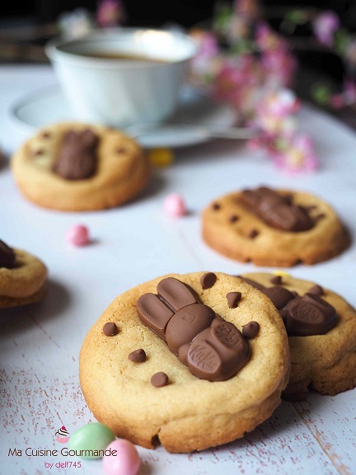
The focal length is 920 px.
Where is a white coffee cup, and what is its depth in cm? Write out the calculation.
Pixel: (123, 77)
Opposite edges: (58, 78), (187, 70)
Span in pixels = √((187 - 58)² + (78 - 70)²) = 129 px
Actual span ≈ 7.6 cm
Distance = focal length × actual span / span in pixels = 920 × 7.6 / 129 = 54.2 cm
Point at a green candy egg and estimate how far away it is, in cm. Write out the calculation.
Pixel: (91, 440)
Opposite edges: (69, 449), (112, 431)
Span in pixels = √((112 - 69)² + (449 - 431)²) = 47 px
Actual span ≈ 1.7 cm
Distance = focal length × actual span / span in pixels = 920 × 1.7 / 47 = 33.3 cm
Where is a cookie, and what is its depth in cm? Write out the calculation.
Pixel: (185, 361)
Opposite edges: (81, 383), (287, 340)
Span in pixels = √((287 - 81)² + (383 - 340)²) = 210 px
Actual span ≈ 7.9 cm
Distance = focal length × actual span / span in pixels = 920 × 7.9 / 210 = 34.6 cm
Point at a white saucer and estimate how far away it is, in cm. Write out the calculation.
Pixel: (147, 135)
Opposite edges: (11, 110), (235, 124)
Span in pixels = √((235 - 11)² + (124 - 110)²) = 224 px
Actual span ≈ 14.1 cm
Distance = focal length × actual span / span in pixels = 920 × 14.1 / 224 = 57.9 cm
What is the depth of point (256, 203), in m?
0.465
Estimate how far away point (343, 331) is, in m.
0.377
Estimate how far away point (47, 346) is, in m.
0.389
